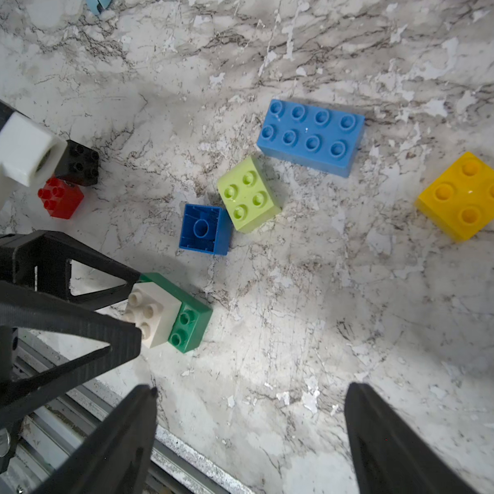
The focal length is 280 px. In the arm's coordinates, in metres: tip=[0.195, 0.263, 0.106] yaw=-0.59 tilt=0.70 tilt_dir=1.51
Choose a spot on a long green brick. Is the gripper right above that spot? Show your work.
Long green brick: at (193, 326)
Spot straight below the gripper: (303, 345)
Error right in the image ≈ -0.077 m
Error up in the image ≈ 0.009 m
Image right, in the arm's axes = (cos(yaw), sin(yaw)) = (cos(-0.59), sin(-0.59)) = (0.831, -0.556)
Image up, in the arm's axes = (-sin(yaw), cos(yaw)) = (0.556, 0.831)
Move = error right × image right + error up × image up = -0.077 × (0.831, -0.556) + 0.009 × (0.556, 0.831) = (-0.059, 0.050) m
Target = tip + move = (0.195, 0.263) + (-0.059, 0.050) = (0.136, 0.313) m
Length of the move = √((-0.059)² + 0.050²) = 0.077 m
Lined up (within 0.02 m)? 0.077 ≥ 0.02, so no
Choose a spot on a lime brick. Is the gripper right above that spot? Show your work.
Lime brick: at (248, 194)
Spot straight below the gripper: (303, 345)
Error right in the image ≈ -0.032 m
Error up in the image ≈ 0.095 m
Image right, in the arm's axes = (cos(yaw), sin(yaw)) = (cos(-0.59), sin(-0.59)) = (0.831, -0.556)
Image up, in the arm's axes = (-sin(yaw), cos(yaw)) = (0.556, 0.831)
Move = error right × image right + error up × image up = -0.032 × (0.831, -0.556) + 0.095 × (0.556, 0.831) = (0.026, 0.097) m
Target = tip + move = (0.195, 0.263) + (0.026, 0.097) = (0.221, 0.360) m
Length of the move = √(0.026² + 0.097²) = 0.100 m
Lined up (within 0.02 m)? 0.100 ≥ 0.02, so no
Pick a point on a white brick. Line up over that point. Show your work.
White brick: at (152, 313)
Spot straight below the gripper: (303, 345)
Error right in the image ≈ -0.098 m
Error up in the image ≈ 0.017 m
Image right, in the arm's axes = (cos(yaw), sin(yaw)) = (cos(-0.59), sin(-0.59)) = (0.831, -0.556)
Image up, in the arm's axes = (-sin(yaw), cos(yaw)) = (0.556, 0.831)
Move = error right × image right + error up × image up = -0.098 × (0.831, -0.556) + 0.017 × (0.556, 0.831) = (-0.072, 0.069) m
Target = tip + move = (0.195, 0.263) + (-0.072, 0.069) = (0.123, 0.332) m
Length of the move = √((-0.072)² + 0.069²) = 0.100 m
Lined up already (within 0.02 m)? 0.100 ≥ 0.02, so no
